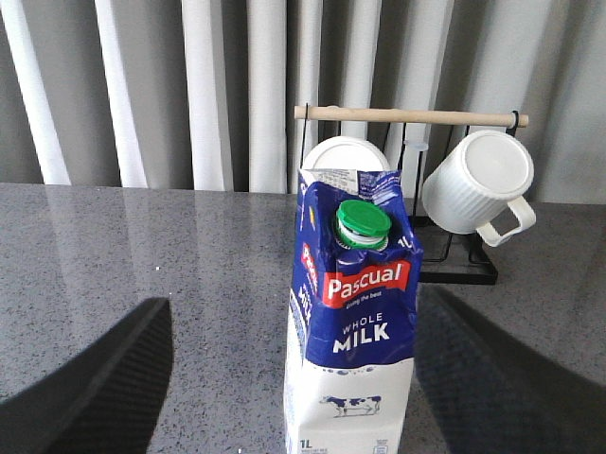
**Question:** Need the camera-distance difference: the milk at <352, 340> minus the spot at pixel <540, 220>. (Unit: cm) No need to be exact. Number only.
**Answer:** -41

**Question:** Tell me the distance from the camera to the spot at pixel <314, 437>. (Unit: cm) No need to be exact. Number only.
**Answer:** 30

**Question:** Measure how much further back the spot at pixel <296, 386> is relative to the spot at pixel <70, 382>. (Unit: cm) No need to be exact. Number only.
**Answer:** 22

